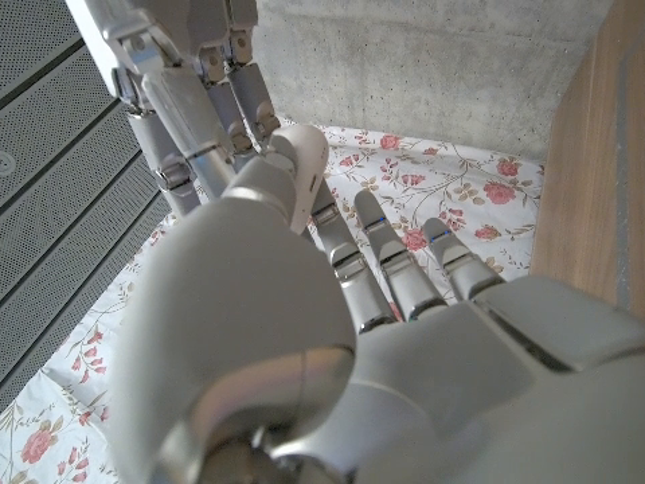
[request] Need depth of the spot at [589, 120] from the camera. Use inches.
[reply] About 18.2 in.
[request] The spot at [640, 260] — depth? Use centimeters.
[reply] Its depth is about 24.7 cm.
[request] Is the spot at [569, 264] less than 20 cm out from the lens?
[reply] no
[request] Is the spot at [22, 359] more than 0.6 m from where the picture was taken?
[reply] yes
